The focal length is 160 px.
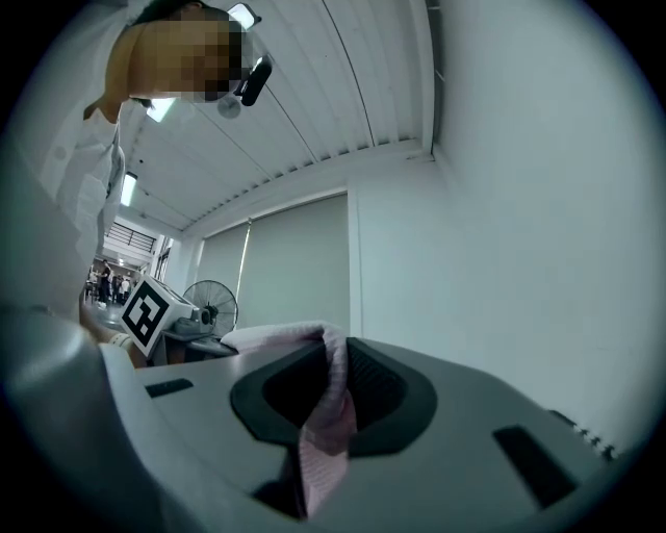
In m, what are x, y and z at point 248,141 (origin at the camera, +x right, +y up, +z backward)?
(-1.005, 1.375, -1.408)

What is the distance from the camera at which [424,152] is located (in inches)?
53.21

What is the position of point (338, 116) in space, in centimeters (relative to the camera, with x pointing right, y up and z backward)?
(2.7, 141.8, -121.8)

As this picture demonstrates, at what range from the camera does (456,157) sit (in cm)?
100.2

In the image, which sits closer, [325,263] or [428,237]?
[428,237]

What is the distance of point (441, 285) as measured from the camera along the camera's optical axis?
105.3 centimetres

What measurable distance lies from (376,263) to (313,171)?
1.360 metres

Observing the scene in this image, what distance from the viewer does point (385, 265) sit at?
49.42 inches

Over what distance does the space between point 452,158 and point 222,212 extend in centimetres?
334.1

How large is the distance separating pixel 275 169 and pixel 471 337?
8.932ft

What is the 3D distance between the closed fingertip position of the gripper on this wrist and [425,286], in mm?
1216

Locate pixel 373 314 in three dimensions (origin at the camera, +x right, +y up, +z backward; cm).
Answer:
(29.1, -42.3, -118.3)

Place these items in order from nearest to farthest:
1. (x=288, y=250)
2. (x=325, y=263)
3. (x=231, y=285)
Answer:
(x=325, y=263), (x=288, y=250), (x=231, y=285)

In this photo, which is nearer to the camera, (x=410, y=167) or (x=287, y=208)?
(x=410, y=167)

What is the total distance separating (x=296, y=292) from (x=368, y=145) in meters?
1.856

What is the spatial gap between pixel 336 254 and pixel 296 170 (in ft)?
4.209

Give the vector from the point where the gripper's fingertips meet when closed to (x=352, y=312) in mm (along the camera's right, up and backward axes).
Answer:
(139, -367, -1131)

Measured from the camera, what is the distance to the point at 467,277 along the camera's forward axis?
3.246ft

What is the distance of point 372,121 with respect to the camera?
1258 millimetres

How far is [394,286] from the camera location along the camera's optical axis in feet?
3.881

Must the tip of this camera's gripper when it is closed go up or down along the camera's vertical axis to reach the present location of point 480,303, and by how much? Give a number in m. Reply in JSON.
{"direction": "down", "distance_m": 0.261}

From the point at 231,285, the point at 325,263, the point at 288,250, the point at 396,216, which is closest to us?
the point at 396,216

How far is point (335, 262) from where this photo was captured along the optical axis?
1611 millimetres

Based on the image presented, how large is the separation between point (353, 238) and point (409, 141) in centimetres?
130.3

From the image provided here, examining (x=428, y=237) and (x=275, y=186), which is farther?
(x=275, y=186)

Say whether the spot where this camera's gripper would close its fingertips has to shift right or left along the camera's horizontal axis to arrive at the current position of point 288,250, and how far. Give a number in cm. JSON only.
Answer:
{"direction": "left", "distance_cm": 57.2}

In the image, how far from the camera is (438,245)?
3.734ft
